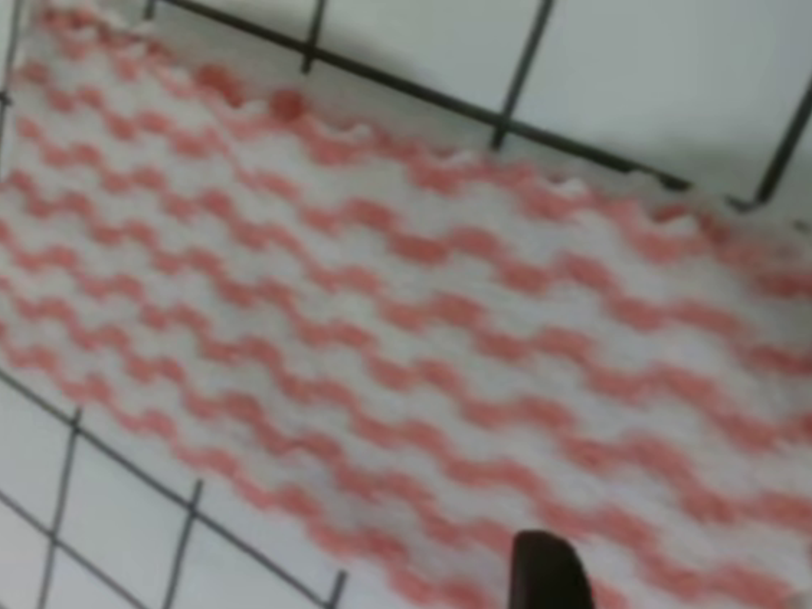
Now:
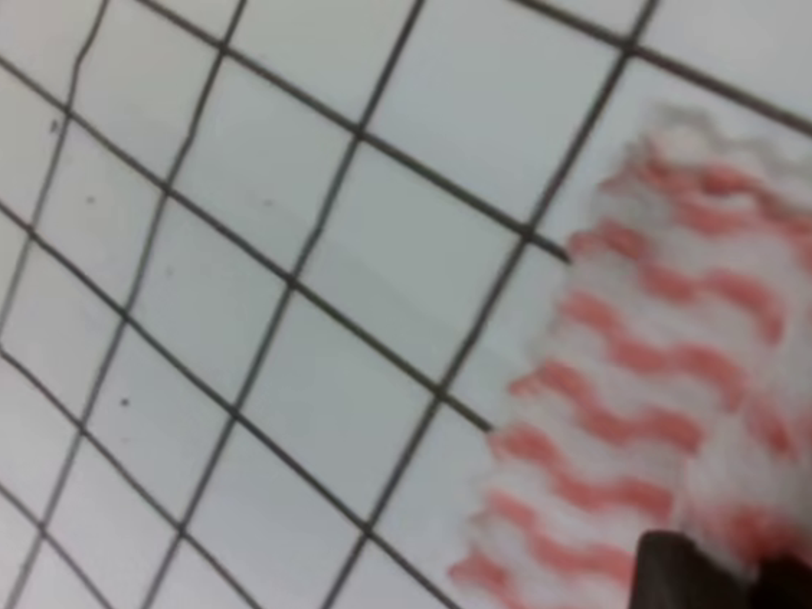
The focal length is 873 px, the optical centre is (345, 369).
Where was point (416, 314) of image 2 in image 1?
out of view
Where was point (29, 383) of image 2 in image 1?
out of view
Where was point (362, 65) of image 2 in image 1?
out of view
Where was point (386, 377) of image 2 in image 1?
out of view
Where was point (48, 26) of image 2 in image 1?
out of view
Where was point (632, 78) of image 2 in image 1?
out of view
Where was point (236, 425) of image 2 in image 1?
out of view
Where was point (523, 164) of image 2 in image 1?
out of view
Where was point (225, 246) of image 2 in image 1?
out of view
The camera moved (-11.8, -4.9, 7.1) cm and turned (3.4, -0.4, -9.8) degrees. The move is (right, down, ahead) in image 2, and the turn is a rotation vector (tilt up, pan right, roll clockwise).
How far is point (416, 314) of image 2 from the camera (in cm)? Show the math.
Match in image 1: out of view, so can't triangulate
Depth by eye ≈ 19.5 cm
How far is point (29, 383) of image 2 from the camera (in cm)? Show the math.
Match in image 1: out of view, so can't triangulate
Depth by eye ≈ 27.1 cm
